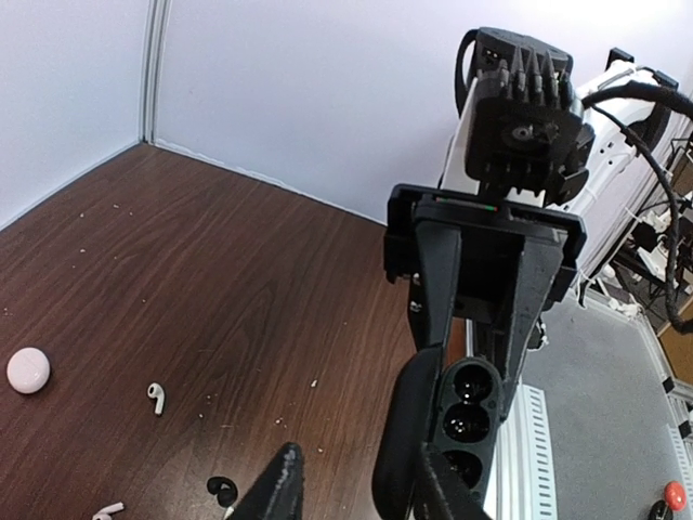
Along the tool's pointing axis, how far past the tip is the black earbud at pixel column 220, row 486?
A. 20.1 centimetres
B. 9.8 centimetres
B
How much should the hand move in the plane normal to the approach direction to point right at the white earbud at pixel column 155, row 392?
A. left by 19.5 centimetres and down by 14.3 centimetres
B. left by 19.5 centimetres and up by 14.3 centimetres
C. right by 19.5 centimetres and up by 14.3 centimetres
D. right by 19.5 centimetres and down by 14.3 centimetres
A
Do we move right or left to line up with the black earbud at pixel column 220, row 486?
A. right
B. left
B
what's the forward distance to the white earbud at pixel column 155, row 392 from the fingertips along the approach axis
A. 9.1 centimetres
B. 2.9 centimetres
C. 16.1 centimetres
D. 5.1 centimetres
C
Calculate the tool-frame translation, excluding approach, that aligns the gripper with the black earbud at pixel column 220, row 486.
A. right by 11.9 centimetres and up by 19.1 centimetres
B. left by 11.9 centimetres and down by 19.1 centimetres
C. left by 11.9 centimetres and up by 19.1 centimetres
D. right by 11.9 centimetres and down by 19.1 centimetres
B
